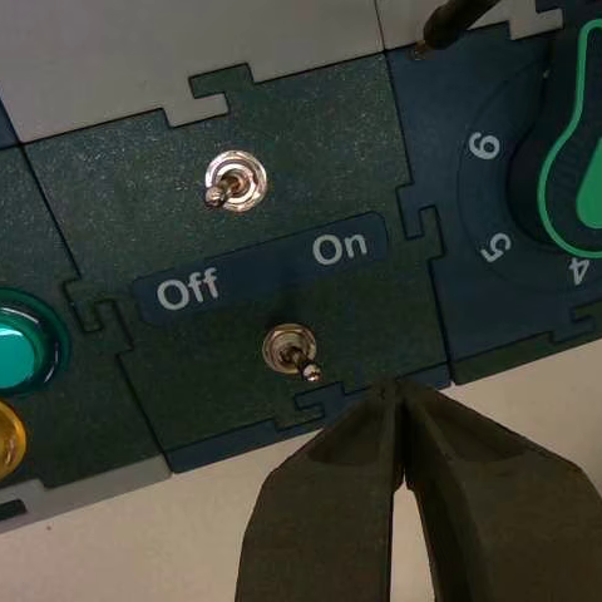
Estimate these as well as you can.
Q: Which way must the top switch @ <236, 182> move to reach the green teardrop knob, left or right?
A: Right.
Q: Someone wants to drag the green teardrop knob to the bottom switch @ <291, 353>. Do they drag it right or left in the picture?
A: Left.
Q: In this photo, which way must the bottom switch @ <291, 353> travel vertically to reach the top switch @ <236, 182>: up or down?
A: Up.
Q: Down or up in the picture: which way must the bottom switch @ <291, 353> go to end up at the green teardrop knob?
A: Up.
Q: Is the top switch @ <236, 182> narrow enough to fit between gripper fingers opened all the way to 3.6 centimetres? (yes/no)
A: Yes.
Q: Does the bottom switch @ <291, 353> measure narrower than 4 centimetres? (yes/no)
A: Yes.
